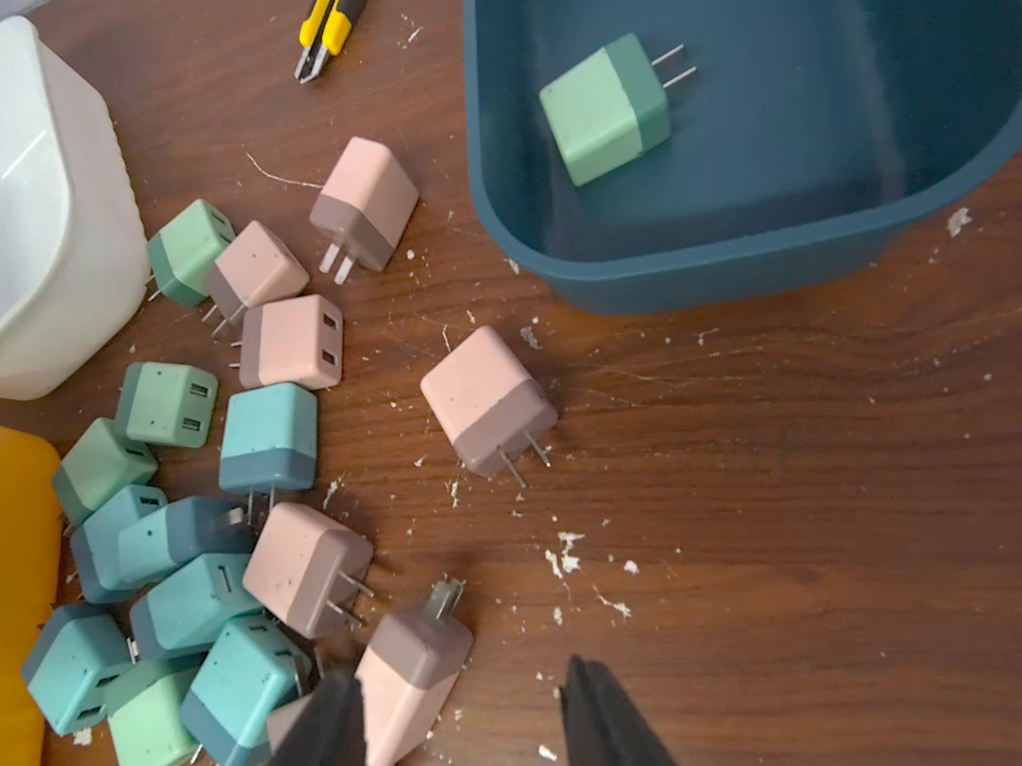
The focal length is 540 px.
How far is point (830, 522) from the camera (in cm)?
19.3
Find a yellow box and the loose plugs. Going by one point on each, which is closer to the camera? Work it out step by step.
Yellow box: at (1, 509), depth ≈ 30.7 cm
Loose plugs: at (267, 437), depth ≈ 26.7 cm
Compare the depths: 26.7 < 30.7
Closer: loose plugs
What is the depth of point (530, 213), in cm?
24.4
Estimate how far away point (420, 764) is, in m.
0.23
